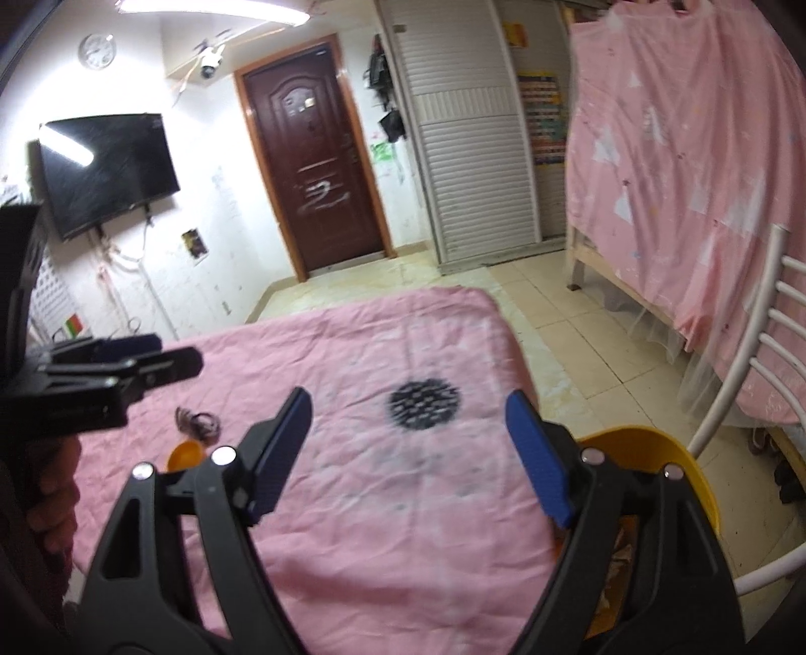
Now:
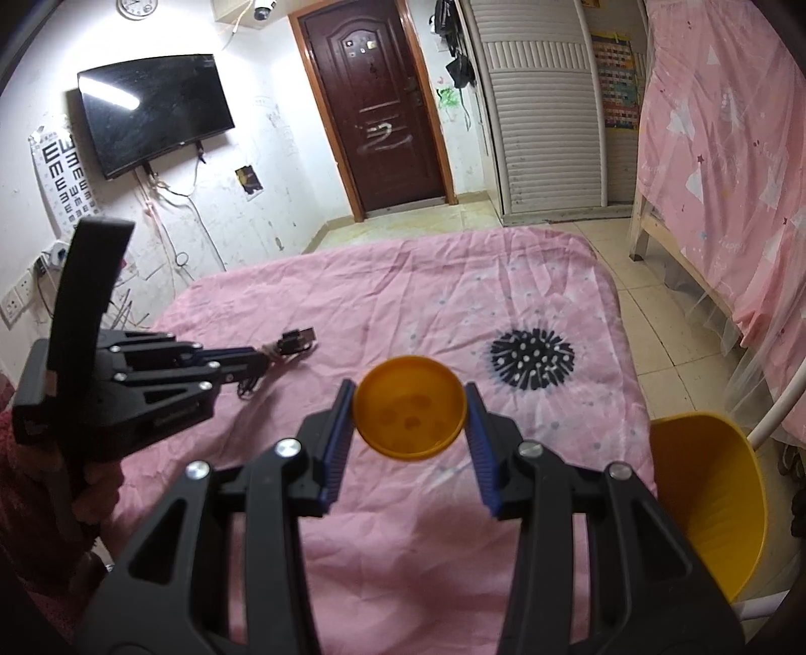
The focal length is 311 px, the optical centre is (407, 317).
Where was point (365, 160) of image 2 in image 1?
[306, 220]
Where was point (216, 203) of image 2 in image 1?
[164, 268]
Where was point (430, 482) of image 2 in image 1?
[341, 507]
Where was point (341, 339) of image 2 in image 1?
[273, 399]
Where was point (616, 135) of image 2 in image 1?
[547, 171]
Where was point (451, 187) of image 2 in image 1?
[388, 241]
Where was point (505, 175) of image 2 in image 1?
[439, 224]
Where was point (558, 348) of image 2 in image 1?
[446, 393]
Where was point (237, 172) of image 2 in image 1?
[183, 235]
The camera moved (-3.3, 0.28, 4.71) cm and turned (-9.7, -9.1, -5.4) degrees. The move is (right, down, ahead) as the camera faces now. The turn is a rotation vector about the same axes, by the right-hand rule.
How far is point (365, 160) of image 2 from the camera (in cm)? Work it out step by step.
Match in image 1: (306, 220)
Lens distortion: too large to triangulate
Estimated depth ≈ 237.7 cm
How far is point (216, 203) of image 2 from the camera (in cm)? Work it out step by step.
Match in image 1: (164, 268)
Lens distortion: too large to triangulate
Estimated depth ≈ 136.0 cm
